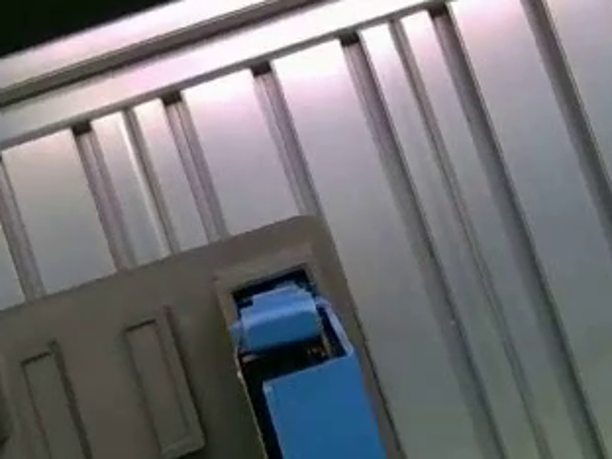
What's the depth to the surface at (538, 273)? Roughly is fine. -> Approximately 13 inches
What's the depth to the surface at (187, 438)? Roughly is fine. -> Approximately 12 inches
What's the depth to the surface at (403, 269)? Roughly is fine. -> Approximately 13 inches
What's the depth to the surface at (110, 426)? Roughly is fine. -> Approximately 12 inches
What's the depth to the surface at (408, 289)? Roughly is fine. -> Approximately 13 inches
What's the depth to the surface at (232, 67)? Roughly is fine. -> Approximately 13 inches
